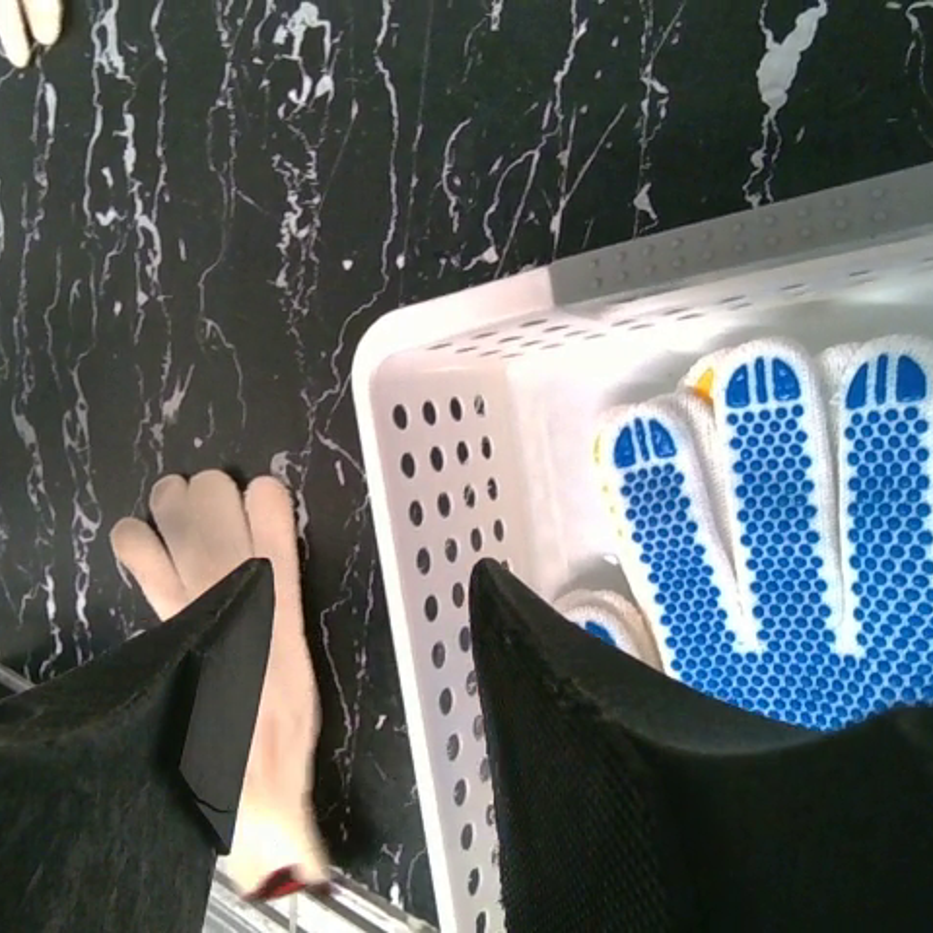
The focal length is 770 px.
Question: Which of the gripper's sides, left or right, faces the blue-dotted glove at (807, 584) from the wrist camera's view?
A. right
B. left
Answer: A.

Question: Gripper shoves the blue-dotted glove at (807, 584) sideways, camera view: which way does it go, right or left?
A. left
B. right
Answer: B.

